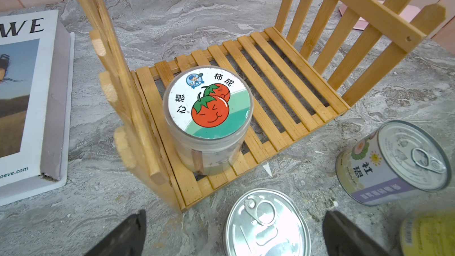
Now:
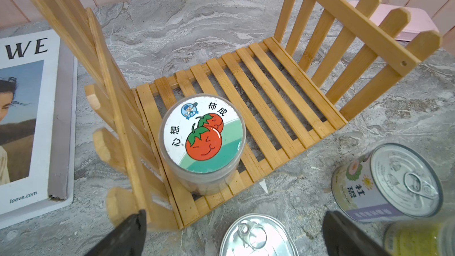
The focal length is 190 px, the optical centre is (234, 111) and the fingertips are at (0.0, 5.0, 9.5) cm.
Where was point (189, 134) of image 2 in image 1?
[195, 102]
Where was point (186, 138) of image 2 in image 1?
[192, 106]
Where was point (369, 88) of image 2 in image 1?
[370, 73]
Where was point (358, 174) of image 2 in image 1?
[365, 152]
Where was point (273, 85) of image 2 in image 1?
[275, 72]
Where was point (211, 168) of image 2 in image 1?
[219, 135]
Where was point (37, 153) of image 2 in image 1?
[29, 129]
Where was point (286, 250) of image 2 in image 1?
[295, 225]
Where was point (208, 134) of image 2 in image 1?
[215, 102]
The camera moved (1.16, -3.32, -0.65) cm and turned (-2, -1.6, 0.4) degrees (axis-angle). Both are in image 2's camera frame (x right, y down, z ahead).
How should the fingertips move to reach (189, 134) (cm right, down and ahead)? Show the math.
In image 1: (195, 102)
Lens distortion: small
With the camera's turn undone = (195, 102) rotated by (2, 1.6, -0.4) degrees = (200, 96)
Shift in y = 96 - 134 = -38 px
Pixels from centre = 96 - 111 = -15 px
Depth = (focal length * move down - pixels from centre * move ahead) / shift = (190 * (-3.32) - (-15) * (-0.65)) / (-38) = (-630.8 - 9.75) / (-38) = -640.55 / (-38) = 16.9 cm
Right of the camera = (x - centre x) * depth / focal length = (189 - 234) * 16.9 / 190 = -4.0 cm
Down from the camera = (y - centre y) * depth / focal length = (134 - 111) * 16.9 / 190 = 2.0 cm
From the fingertips = (right, down, depth) - fingertips = (-4.0, 2.0, 16.9) - (0.0, 5.0, 9.5) = (-4.0, -3.0, 7.4) cm
If I closed now, would that point be between the fingertips? no
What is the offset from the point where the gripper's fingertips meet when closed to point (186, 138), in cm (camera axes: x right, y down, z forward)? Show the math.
In image 1: (192, 106)
Lens distortion: small
With the camera's turn undone = (192, 106) rotated by (2, 1.6, -0.4) degrees = (197, 100)
Shift in y = 100 - 138 = -38 px
Pixels from centre = 100 - 111 = -11 px
Depth = (focal length * move down - pixels from centre * move ahead) / shift = (190 * (-3.32) - (-11) * (-0.65)) / (-38) = (-630.8 - 7.15) / (-38) = -637.95 / (-38) = 16.8 cm
Right of the camera ≈ -4.2 cm
Down from the camera ≈ 2.2 cm
From the fingertips = (right, down, depth) - fingertips = (-4.2, 2.2, 16.8) - (0.0, 5.0, 9.5) = (-4.2, -2.8, 7.3) cm
If I closed now, would that point be between the fingertips? no
